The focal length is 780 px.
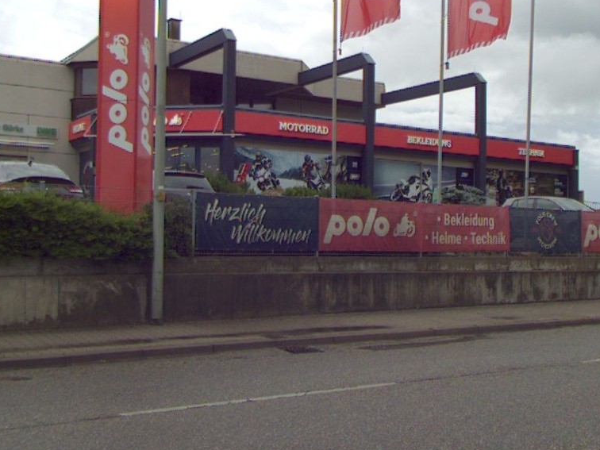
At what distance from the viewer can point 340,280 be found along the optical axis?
47.6ft

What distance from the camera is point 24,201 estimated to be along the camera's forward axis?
11.3 m

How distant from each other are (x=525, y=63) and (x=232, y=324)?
1061cm

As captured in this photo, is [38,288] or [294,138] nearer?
[38,288]

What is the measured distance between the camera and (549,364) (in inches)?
349

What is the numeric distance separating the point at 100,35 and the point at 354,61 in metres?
24.2

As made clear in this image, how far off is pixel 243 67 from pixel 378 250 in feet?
81.6

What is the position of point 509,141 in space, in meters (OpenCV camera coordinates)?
(10.87, -4.17, 40.88)

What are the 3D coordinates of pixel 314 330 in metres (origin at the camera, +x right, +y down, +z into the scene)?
(0.21, 1.50, 11.65)

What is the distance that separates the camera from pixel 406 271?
15.4 meters

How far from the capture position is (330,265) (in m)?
14.5

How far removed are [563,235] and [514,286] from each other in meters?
2.17

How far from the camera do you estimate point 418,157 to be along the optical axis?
37977mm

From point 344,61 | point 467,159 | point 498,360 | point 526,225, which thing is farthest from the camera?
point 467,159

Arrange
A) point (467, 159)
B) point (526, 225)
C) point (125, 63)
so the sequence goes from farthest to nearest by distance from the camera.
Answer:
1. point (467, 159)
2. point (526, 225)
3. point (125, 63)

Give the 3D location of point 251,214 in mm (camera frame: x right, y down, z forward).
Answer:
(-852, -175, 13740)

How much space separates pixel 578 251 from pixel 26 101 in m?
25.5

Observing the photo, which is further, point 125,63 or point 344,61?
point 344,61

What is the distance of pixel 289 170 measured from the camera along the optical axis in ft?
111

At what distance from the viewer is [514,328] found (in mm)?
12977

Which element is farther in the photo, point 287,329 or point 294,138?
point 294,138

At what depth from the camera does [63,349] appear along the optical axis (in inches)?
375

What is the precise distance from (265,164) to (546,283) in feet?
56.9
